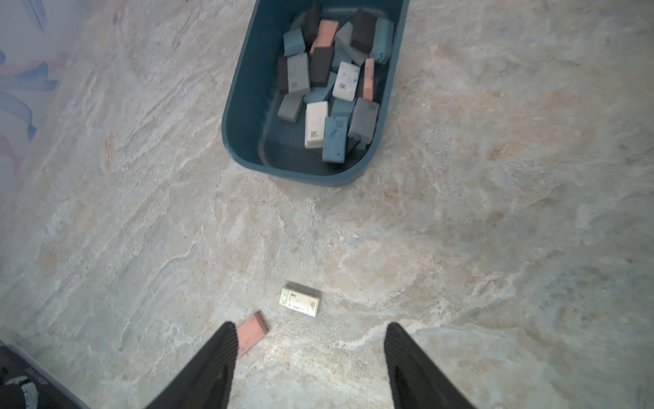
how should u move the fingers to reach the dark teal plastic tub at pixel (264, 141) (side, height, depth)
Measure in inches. 2.5 to the left; 0.9 up; 9.2 forward
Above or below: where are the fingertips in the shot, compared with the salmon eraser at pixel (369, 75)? Below
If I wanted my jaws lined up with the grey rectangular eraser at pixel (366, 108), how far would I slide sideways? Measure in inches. 2.2 to the right
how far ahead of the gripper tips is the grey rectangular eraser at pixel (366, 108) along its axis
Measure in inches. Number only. 8.0
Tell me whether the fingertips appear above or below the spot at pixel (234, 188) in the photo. Below
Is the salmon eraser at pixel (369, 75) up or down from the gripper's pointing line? up
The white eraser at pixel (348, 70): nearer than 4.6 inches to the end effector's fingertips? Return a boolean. False
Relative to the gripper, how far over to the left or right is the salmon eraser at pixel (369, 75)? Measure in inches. 2.3 to the right
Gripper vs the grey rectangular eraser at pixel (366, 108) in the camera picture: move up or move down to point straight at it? up
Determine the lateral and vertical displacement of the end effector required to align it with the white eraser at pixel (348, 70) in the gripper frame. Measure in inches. 1.6 to the right; 3.9 up
